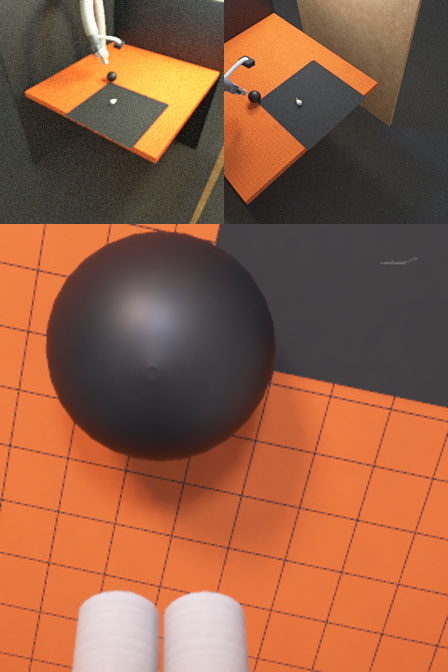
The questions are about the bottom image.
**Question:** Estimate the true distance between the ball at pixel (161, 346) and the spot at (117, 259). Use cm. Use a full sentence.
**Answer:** The real-world distance between the ball at pixel (161, 346) and the spot at (117, 259) is approximately 2.4 cm.

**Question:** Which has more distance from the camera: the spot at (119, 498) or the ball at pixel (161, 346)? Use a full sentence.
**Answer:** Of the two, the ball at pixel (161, 346) and the spot at (119, 498), the farther is the spot at (119, 498).

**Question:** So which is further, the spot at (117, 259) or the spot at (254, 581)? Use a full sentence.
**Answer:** In terms of distance to the camera, between the spot at (117, 259) and the spot at (254, 581) the larger belongs to the spot at (254, 581).

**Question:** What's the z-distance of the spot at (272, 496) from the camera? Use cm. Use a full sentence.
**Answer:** The z-distance from the camera to the spot at (272, 496) is 22.2 cm.

